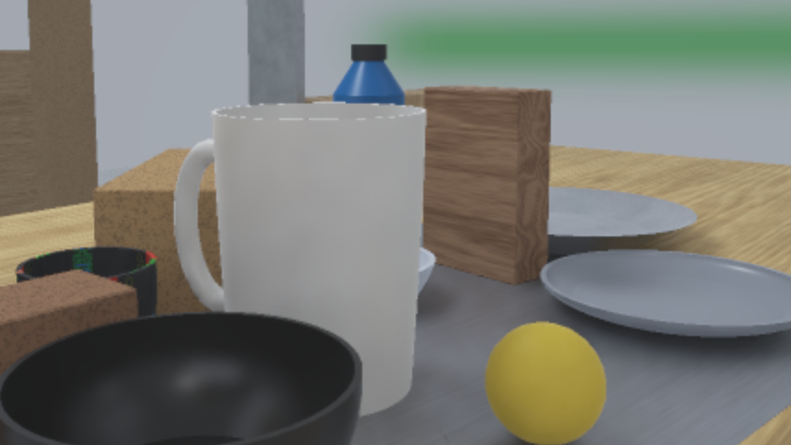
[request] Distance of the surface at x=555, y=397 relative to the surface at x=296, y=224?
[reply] 4.0 in
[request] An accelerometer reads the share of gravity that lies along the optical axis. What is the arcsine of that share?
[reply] 12°
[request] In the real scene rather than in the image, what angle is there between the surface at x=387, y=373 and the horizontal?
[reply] 86°
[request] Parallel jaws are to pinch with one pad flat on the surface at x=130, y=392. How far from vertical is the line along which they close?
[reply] 62°
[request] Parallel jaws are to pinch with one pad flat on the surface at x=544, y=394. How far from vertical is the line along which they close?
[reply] 78°
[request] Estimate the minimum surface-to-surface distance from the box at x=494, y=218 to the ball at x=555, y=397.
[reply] 6.4 in
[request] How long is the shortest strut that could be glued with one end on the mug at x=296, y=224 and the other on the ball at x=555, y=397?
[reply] 1.4 in
